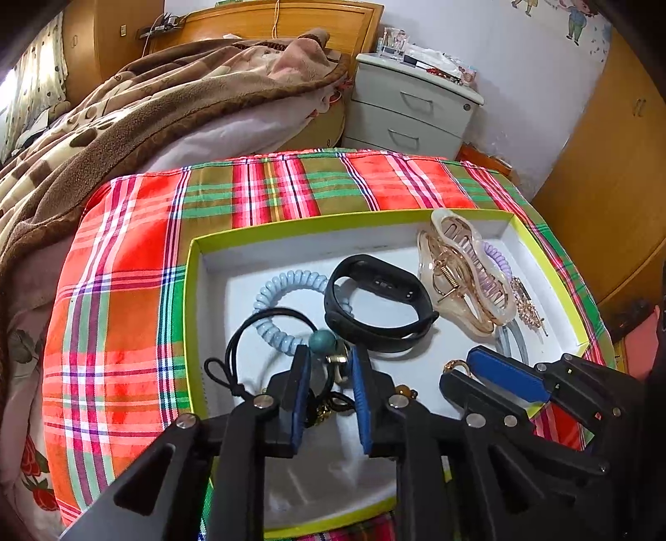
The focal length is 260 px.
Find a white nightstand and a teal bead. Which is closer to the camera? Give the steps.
White nightstand: pixel (403, 107), depth: about 63.1 cm
Teal bead: pixel (322, 342), depth: about 13.1 cm
Compare the depths: 13.1 < 63.1
Answer: teal bead
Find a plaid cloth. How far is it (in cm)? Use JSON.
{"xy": [114, 361], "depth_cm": 10.8}
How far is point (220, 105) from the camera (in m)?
0.32
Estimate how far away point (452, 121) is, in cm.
60.7
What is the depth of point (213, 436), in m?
0.06
